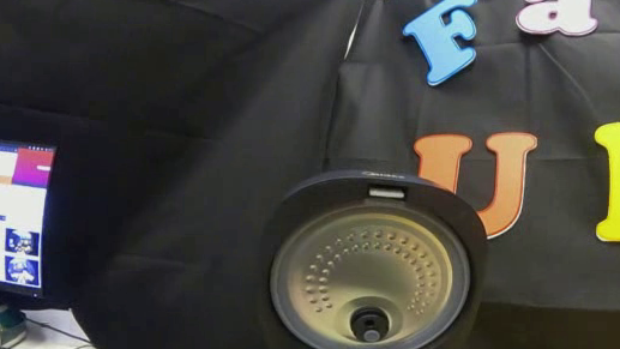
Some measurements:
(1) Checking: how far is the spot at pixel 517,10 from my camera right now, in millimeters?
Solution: Around 840 millimeters.
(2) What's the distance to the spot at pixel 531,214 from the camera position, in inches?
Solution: Around 27.3 inches.
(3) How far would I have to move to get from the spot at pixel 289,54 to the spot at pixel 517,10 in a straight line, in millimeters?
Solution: Around 651 millimeters.
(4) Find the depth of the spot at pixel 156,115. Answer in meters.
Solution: Around 0.867 meters.
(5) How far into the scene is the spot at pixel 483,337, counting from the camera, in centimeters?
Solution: Around 69.4 centimeters.
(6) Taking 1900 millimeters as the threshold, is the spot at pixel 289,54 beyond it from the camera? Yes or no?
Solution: No.
